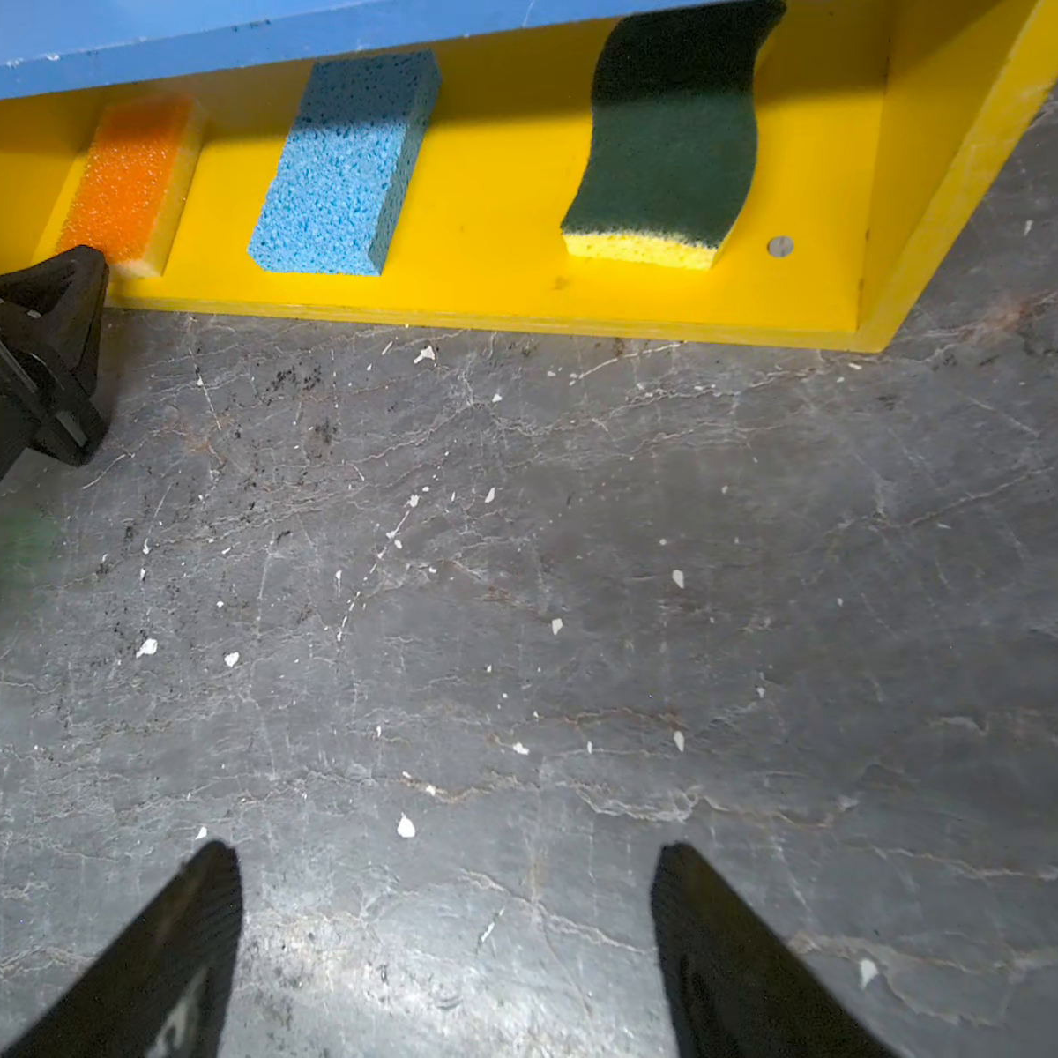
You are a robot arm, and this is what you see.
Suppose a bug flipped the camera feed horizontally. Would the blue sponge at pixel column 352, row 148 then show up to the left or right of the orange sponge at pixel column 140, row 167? left
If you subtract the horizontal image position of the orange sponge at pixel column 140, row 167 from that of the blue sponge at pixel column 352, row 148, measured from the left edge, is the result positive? yes
